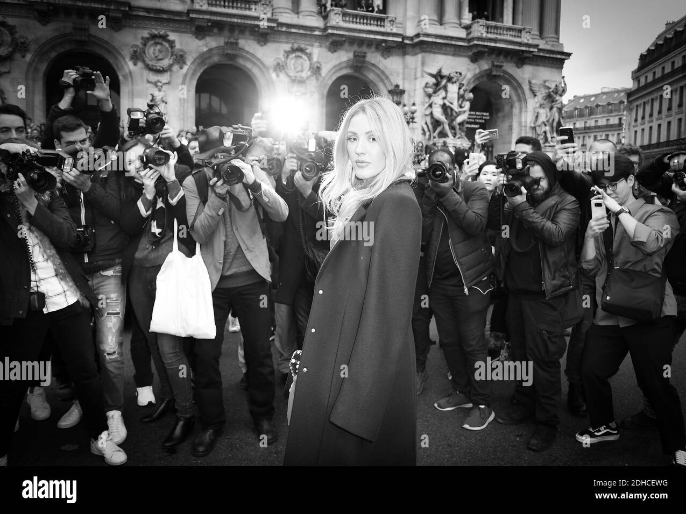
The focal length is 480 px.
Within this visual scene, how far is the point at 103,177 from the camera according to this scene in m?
3.98

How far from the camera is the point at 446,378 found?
17.7 ft

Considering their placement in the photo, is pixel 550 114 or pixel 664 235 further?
pixel 550 114

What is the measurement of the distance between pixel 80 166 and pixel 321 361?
281cm

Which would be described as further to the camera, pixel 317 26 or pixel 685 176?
pixel 317 26

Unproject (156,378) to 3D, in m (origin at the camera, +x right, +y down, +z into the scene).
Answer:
(-2.03, 1.33, 5.28)

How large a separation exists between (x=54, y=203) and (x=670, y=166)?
4692mm

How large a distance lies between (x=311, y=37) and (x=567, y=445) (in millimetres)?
21938

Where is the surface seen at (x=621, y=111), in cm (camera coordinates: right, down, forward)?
(689, -361, 1195)

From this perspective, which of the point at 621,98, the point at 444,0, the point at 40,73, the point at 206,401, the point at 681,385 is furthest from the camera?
the point at 444,0

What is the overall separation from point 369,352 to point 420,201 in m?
2.95

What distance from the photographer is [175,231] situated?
3.76 meters

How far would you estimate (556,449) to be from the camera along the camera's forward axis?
12.6ft

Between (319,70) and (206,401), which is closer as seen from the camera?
(206,401)

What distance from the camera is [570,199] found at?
3.90m

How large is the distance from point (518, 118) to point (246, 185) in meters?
26.0

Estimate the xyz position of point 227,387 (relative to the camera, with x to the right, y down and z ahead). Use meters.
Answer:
(-1.20, 1.36, 5.04)

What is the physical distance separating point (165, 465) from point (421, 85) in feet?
74.0

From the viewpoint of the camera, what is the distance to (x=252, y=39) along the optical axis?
21422 mm

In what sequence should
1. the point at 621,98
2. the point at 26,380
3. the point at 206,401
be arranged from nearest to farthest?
the point at 26,380
the point at 206,401
the point at 621,98

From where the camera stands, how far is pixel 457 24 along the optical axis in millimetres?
24165

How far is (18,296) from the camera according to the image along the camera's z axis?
10.4 feet

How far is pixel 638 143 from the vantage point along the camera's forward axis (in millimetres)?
7279
